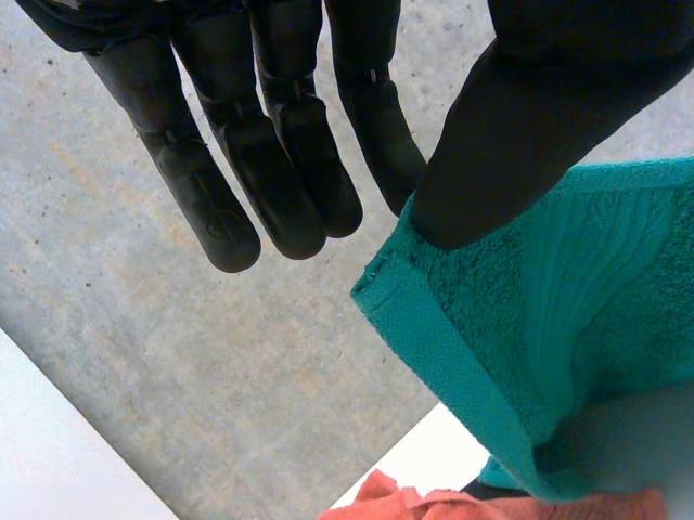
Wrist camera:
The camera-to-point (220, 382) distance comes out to 0.607 meters.
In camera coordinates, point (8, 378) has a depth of 0.541 meters.
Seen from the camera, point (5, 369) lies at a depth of 0.545 meters.
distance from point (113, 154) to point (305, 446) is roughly 0.504 meters
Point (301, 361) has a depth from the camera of 0.615 meters.
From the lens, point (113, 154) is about 0.607 meters away.
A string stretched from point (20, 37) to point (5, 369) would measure 0.466 meters.
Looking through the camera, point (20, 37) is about 0.604 meters away.
